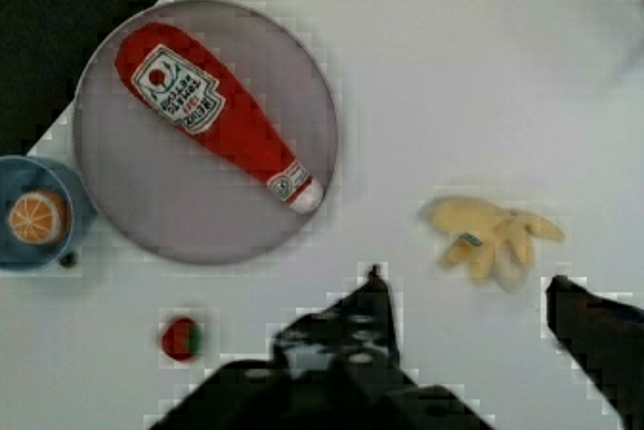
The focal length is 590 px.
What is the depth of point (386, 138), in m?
0.577
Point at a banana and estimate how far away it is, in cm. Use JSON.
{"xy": [492, 239], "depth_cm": 56.9}
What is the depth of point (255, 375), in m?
0.102
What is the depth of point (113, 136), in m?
0.568
